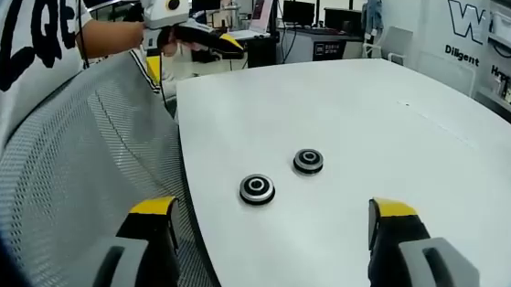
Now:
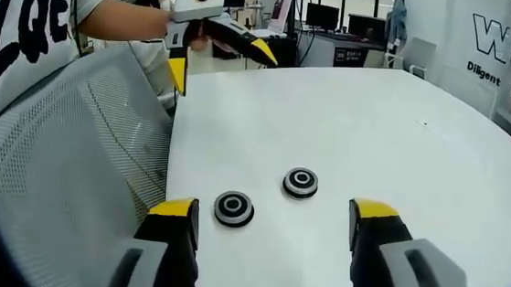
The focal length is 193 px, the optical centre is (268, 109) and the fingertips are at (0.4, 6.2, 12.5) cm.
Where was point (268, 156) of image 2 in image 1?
[274, 143]
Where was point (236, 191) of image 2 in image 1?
[258, 174]
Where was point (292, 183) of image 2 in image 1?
[302, 161]
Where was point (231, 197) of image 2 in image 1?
[254, 179]
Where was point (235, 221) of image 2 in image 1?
[260, 199]
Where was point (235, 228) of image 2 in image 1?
[260, 205]
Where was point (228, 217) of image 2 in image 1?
[254, 196]
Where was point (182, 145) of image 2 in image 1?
[191, 142]
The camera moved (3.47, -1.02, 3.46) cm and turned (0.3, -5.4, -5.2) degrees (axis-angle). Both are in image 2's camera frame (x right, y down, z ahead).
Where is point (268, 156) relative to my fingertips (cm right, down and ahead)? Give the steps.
Same point in image 1: (274, 143)
Lens distortion: small
With the camera's turn undone = (274, 143) rotated by (-0.3, 5.4, 5.2) degrees = (289, 146)
Parallax in x = 289 − 268 = 21 px
Pixels from centre = 289 − 268 = 21 px
Depth = (focal length × move right − pixels from centre × move ahead) / parallax = (193 × 3.47 − 21 × 3.46) / 21 = (669.71 − 72.66) / 21 = 597.05 / 21 = 28.4 cm
Right of the camera ≈ -0.1 cm
Down from the camera ≈ 7.1 cm
From the fingertips = (right, down, depth) − fingertips = (-0.1, 7.1, 28.4) − (0.4, 6.2, 12.5) = (-0.5, 0.9, 15.9) cm
Between the fingers? no
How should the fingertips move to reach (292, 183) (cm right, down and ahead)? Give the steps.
Same point in image 1: (302, 161)
Lens distortion: small
With the camera's turn undone = (302, 161) rotated by (-0.3, 5.4, 5.2) degrees = (316, 167)
Parallax in x = 316 − 292 = 24 px
Pixels from centre = 316 − 268 = 48 px
Depth = (focal length × move right − pixels from centre × move ahead) / parallax = (193 × 3.47 − 48 × 3.46) / 24 = (669.71 − 166.08) / 24 = 503.63 / 24 = 21.0 cm
Right of the camera ≈ 2.8 cm
Down from the camera ≈ 8.5 cm
From the fingertips = (right, down, depth) − fingertips = (2.8, 8.5, 21.0) − (0.4, 6.2, 12.5) = (2.4, 2.3, 8.5) cm
Between the fingers? no
